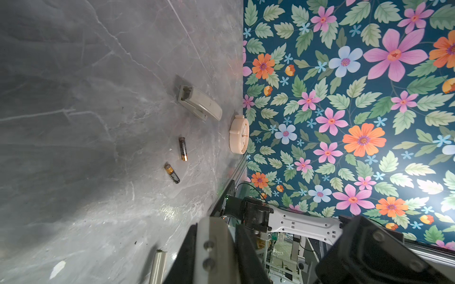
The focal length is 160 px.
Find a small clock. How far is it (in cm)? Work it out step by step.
Pixel: (239, 132)
Opposite edges: (238, 153), (239, 115)
Apparent size = √((239 − 238)² + (153 − 115)²) = 38 px
True size ≈ 12.6 cm
Distance = focal length × true size ÷ apparent size = 160 × 12.6 ÷ 38 = 53.1 cm
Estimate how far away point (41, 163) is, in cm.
13.2
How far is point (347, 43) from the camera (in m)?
0.508
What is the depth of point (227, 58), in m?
0.463
